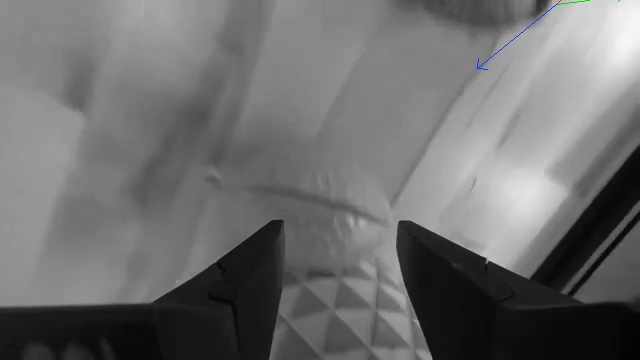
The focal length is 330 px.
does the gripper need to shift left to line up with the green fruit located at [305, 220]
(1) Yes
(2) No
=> (1) Yes
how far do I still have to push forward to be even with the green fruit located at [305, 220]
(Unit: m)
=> 0.014 m
